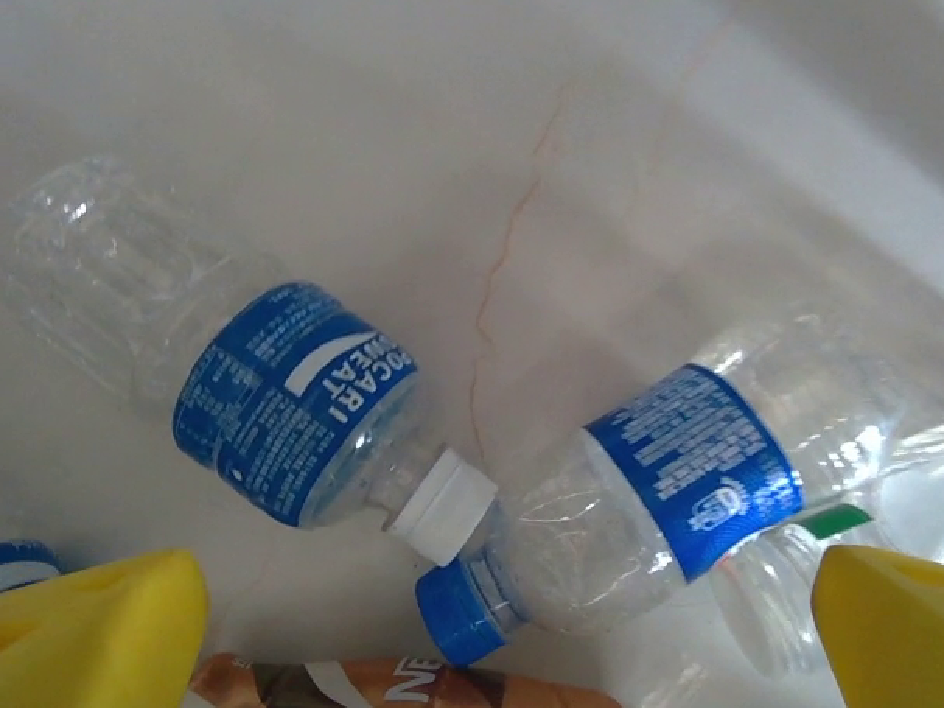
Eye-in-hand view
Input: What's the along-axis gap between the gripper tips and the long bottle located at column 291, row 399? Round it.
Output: 3 in
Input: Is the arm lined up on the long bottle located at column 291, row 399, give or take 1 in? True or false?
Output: false
